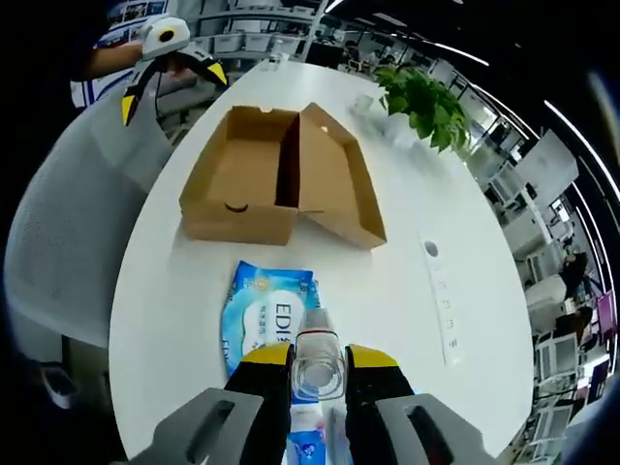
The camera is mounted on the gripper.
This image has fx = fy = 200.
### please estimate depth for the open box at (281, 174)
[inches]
15.1

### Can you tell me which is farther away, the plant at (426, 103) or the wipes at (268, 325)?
plant

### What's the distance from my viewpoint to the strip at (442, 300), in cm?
35.5

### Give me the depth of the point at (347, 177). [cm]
40.4

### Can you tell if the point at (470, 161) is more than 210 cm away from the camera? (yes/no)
Yes.

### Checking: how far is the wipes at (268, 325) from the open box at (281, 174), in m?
0.286

